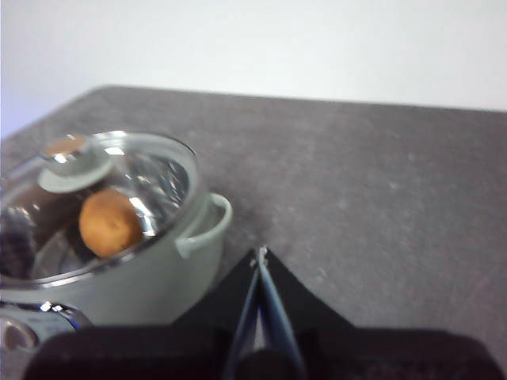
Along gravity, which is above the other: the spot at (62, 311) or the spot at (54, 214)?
spot at (62, 311)
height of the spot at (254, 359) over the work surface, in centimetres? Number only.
26.3
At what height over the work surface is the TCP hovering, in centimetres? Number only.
24.6
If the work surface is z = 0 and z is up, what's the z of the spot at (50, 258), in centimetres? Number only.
5.5
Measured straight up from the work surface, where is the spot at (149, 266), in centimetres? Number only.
11.6
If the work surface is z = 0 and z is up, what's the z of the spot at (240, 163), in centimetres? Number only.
0.0
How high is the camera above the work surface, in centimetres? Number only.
34.8
